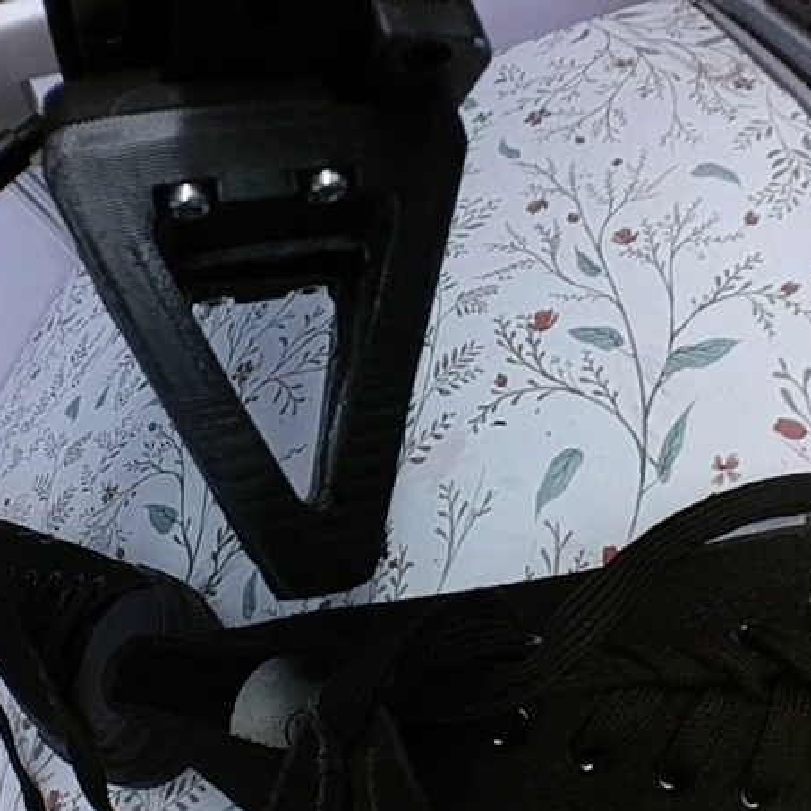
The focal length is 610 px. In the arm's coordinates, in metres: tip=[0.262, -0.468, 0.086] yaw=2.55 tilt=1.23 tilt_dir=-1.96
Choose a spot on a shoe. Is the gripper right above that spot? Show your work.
Shoe: at (706, 697)
Spot straight below the gripper: (494, 777)
Error right in the image ≈ 0.059 m
Error up in the image ≈ -0.003 m
Image right, in the arm's axes = (cos(yaw), sin(yaw)) = (cos(2.55), sin(2.55)) = (-0.830, 0.558)
Image up, in the arm's axes = (-sin(yaw), cos(yaw)) = (-0.558, -0.830)
Move = error right · image right + error up · image up = 0.059 · (-0.830, 0.558) + (-0.003) · (-0.558, -0.830) = (-0.047, 0.035) m
New position = tip + move = (0.262, -0.468) + (-0.047, 0.035) = (0.215, -0.433) m
Length of the move = √((-0.047)² + 0.035²) = 0.059 m
Lined up (within 0.02 m)? 0.059 ≥ 0.02, so no
